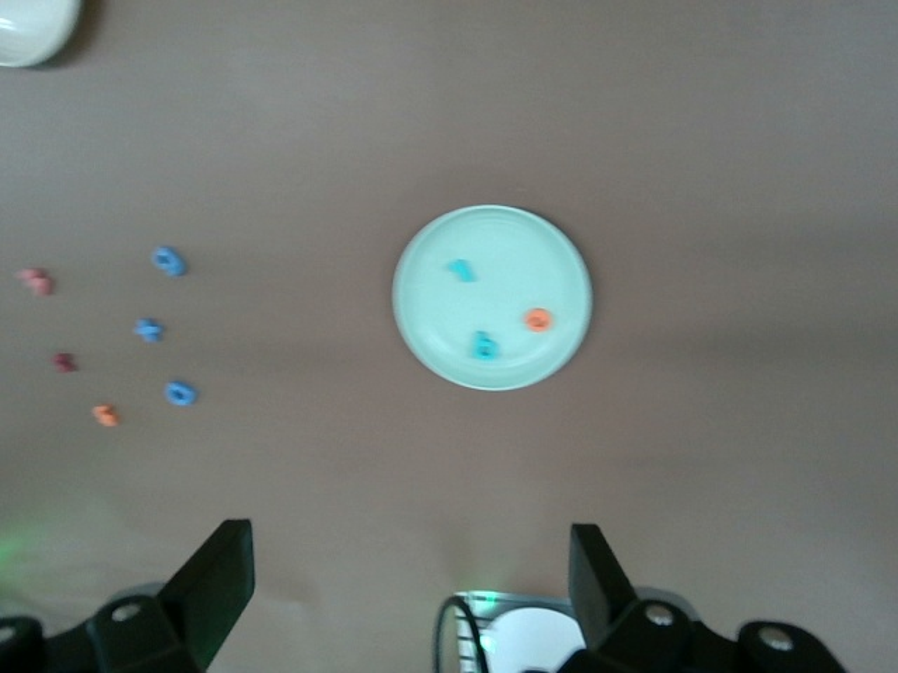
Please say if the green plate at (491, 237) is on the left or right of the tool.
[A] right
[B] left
[A]
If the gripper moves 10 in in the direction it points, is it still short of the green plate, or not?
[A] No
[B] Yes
[B]
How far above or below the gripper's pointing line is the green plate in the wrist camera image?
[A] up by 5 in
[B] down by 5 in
[A]
